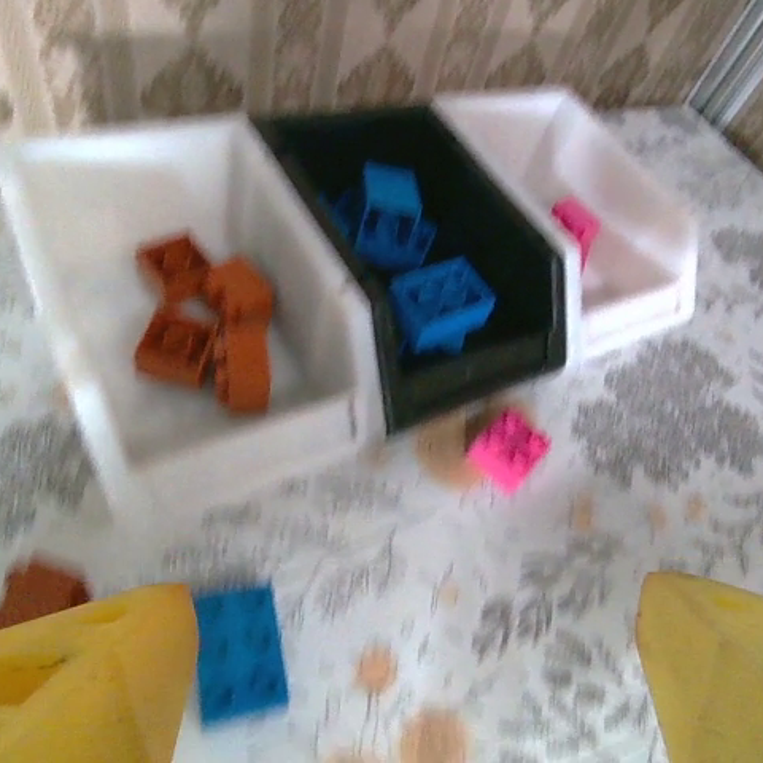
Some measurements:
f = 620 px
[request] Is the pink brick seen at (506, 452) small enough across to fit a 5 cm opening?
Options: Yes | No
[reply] Yes
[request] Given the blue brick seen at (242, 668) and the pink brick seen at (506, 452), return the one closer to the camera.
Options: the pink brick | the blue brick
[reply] the blue brick
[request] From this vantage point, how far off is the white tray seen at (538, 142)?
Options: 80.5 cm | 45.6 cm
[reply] 45.6 cm
